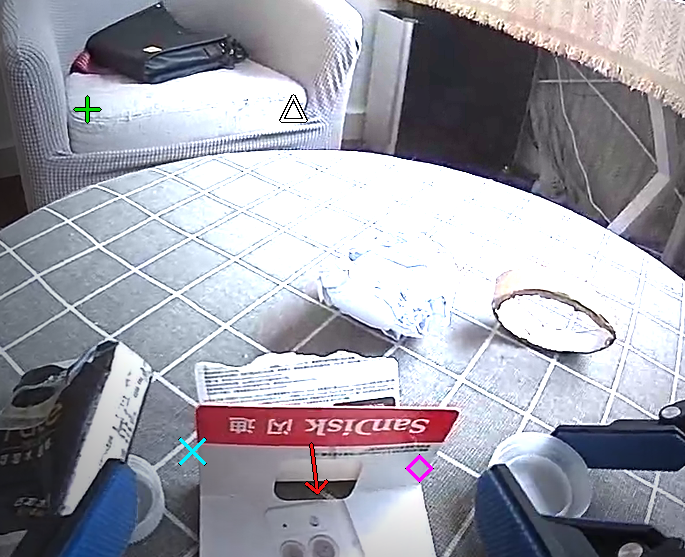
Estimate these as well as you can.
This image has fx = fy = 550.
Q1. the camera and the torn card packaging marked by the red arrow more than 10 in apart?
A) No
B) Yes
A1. A

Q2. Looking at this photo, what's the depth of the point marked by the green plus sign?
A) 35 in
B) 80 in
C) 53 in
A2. A

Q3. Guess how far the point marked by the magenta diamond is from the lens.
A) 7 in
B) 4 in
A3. A

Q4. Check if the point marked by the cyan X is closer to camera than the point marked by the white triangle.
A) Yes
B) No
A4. A

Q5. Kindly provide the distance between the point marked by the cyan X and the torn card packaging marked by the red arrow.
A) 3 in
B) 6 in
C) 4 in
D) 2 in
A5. D

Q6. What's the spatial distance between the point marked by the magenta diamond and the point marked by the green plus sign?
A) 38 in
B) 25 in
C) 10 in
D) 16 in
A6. A

